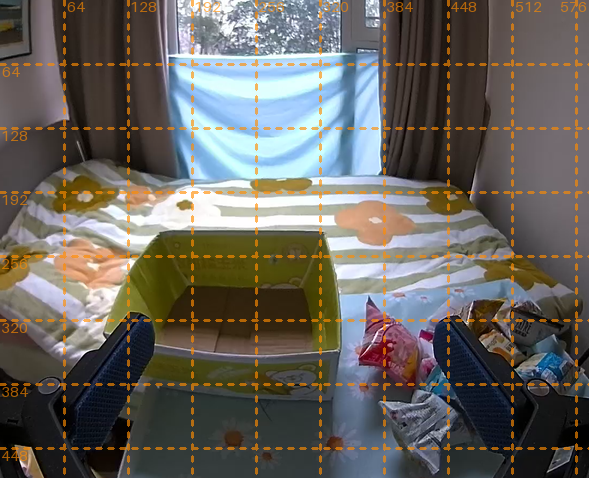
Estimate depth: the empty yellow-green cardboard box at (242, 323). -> 0.538 meters or so.
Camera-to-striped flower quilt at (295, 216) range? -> 1.209 meters, roughly.
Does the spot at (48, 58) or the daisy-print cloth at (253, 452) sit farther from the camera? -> The farther one is the spot at (48, 58).
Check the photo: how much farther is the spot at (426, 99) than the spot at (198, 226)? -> The spot at (426, 99) is farther by 0.192 meters.
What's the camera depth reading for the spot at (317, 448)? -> Maybe 0.358 meters.
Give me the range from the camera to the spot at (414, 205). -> Somewhere near 1.261 meters.
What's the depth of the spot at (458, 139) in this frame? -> 1.431 meters or so.
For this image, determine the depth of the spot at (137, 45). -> Roughly 1.211 meters from the viewpoint.
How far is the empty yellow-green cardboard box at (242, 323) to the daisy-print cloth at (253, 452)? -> Just about 0.229 meters.
